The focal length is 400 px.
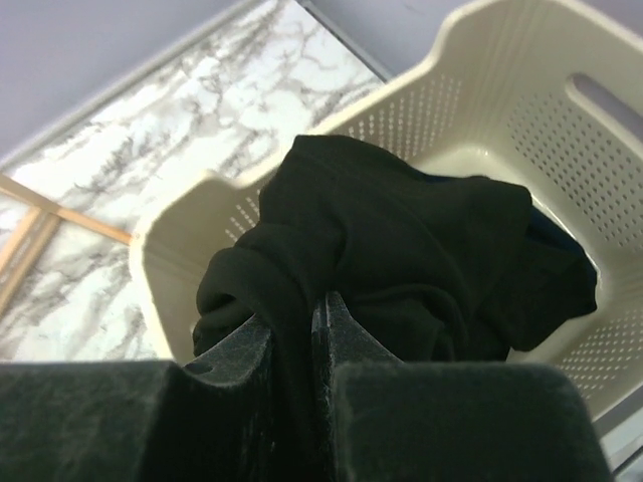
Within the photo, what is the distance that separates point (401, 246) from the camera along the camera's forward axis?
0.154 m

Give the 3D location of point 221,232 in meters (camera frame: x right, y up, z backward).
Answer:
(-0.085, 0.009, -0.329)

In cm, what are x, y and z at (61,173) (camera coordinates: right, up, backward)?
(-36.3, 9.7, -54.3)

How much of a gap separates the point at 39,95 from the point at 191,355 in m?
0.502

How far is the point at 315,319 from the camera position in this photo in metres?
0.110

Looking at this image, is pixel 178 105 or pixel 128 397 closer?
pixel 128 397

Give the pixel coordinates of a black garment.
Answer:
(402, 231)

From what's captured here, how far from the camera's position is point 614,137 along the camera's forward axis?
0.310m

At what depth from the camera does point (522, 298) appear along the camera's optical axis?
0.351m

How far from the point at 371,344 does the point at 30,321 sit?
0.536 m

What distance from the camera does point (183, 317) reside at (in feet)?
0.903

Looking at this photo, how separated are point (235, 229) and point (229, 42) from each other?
0.376 meters

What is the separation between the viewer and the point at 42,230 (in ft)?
1.619

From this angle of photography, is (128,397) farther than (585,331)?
No

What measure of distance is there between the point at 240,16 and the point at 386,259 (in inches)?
22.99

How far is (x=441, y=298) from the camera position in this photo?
0.156m

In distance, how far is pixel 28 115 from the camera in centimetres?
55.1

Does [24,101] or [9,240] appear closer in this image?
[9,240]
